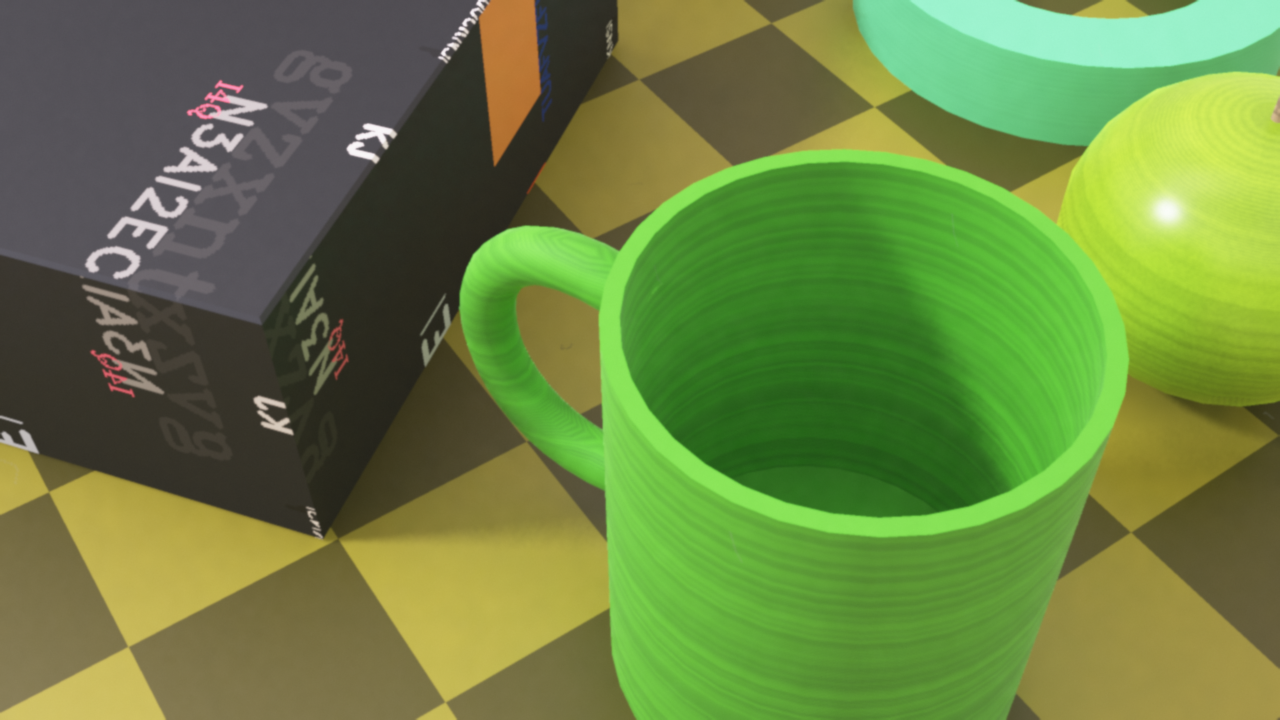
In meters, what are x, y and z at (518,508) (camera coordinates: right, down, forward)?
(-0.024, 0.029, 0.298)

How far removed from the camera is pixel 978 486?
0.276m

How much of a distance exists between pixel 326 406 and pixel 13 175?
0.227 ft

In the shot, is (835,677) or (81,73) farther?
(81,73)

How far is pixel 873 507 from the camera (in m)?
0.293

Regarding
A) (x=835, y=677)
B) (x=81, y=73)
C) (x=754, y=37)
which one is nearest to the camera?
(x=835, y=677)

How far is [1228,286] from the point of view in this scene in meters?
0.274

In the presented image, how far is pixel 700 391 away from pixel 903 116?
0.137 metres

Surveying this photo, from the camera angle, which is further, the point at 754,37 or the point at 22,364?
the point at 754,37

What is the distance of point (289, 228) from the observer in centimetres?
26.1

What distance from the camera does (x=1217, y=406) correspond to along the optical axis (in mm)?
315

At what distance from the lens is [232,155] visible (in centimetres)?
27.3

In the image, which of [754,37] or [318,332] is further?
[754,37]

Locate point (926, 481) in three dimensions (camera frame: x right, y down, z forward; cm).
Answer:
(5.5, 2.3, 28.9)

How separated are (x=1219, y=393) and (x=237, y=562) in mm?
193

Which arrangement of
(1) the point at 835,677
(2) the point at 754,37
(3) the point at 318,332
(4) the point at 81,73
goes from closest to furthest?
(1) the point at 835,677
(3) the point at 318,332
(4) the point at 81,73
(2) the point at 754,37

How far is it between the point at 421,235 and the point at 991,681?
141 mm

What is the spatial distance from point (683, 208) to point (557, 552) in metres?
0.087

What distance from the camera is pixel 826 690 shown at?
0.222 metres

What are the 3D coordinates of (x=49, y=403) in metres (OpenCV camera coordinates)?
(-0.114, 0.008, 0.290)

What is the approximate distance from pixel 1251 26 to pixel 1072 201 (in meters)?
0.099

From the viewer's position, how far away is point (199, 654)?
277 millimetres

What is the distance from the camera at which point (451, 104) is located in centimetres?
30.0
